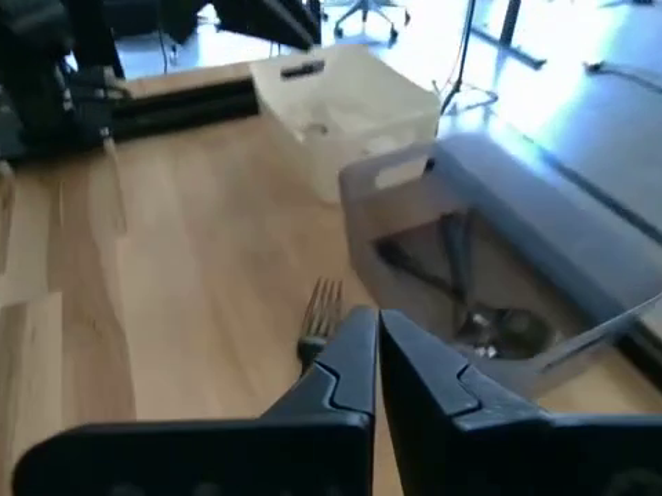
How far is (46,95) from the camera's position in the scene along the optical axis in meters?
0.468

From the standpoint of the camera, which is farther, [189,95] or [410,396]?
[189,95]

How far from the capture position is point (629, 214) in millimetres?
1725

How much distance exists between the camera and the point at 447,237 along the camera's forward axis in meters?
0.397

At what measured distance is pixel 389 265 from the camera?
0.376m

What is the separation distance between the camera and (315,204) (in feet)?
1.438

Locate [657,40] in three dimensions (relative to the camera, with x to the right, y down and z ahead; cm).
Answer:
(225.3, -143.3, 299.8)

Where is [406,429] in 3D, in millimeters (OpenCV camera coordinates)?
(13, 32, 77)

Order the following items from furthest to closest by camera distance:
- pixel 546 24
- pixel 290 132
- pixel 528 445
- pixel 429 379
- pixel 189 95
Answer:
pixel 546 24 → pixel 189 95 → pixel 290 132 → pixel 429 379 → pixel 528 445

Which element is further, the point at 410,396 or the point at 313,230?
the point at 313,230

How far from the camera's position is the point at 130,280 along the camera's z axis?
1.217ft

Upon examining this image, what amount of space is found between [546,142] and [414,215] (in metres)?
2.045

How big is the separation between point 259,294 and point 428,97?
247 millimetres

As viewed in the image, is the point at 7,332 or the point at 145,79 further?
the point at 145,79

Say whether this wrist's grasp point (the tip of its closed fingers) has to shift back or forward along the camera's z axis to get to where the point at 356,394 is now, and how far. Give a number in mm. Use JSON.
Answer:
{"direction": "back", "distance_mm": 45}

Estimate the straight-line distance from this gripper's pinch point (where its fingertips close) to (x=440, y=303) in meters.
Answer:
0.249

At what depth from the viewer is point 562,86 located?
8.393ft

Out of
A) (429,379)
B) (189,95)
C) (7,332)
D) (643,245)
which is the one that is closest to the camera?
(429,379)

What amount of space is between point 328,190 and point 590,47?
3340 millimetres

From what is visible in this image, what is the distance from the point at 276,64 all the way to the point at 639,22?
388.5cm

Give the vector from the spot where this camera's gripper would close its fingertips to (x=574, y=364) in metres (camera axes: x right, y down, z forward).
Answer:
(0.149, 0.059, 0.183)

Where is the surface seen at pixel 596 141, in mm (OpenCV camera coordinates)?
(1293, -520, 2130)

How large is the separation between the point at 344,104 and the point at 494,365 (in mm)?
371

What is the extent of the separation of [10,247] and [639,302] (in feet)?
1.628

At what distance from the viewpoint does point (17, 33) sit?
0.412m

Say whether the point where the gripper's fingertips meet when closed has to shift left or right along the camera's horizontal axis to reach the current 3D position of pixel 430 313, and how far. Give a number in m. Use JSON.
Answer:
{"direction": "right", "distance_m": 0.063}

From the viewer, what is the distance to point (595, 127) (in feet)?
7.269
